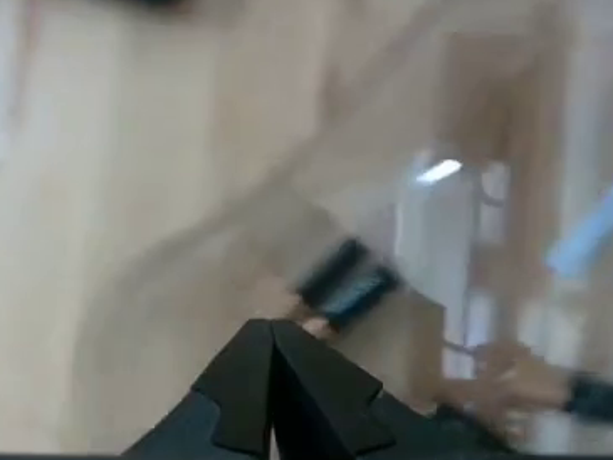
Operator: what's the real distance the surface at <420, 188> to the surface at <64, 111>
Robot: Roughly 153 mm
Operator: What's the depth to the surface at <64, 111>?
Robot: Roughly 228 mm
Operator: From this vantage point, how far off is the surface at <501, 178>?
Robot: Roughly 205 mm
